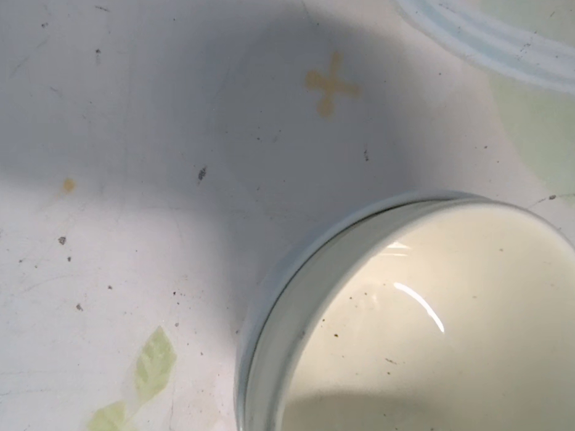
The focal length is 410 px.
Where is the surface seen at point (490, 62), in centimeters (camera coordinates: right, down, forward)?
(8.7, -6.1, 19.7)

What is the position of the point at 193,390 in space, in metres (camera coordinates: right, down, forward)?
(-0.043, 0.074, 0.176)

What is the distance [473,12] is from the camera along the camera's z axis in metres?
0.193

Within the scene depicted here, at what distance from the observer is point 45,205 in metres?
0.155

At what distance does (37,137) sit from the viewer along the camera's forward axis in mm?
153

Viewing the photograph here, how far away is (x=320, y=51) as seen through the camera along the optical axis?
177 millimetres

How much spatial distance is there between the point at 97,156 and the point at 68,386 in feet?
0.298

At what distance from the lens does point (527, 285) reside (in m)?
0.129

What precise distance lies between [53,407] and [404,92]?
0.641 feet

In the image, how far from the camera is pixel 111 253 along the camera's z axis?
0.535 feet

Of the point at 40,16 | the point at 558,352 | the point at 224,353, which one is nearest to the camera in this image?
the point at 558,352

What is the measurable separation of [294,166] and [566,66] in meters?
0.133

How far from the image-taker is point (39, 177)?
154 mm

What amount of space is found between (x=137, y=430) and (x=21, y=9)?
162 mm

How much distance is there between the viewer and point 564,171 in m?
0.213

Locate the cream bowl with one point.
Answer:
[436, 379]

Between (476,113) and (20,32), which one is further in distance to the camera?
(476,113)

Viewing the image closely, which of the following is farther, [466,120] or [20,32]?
[466,120]
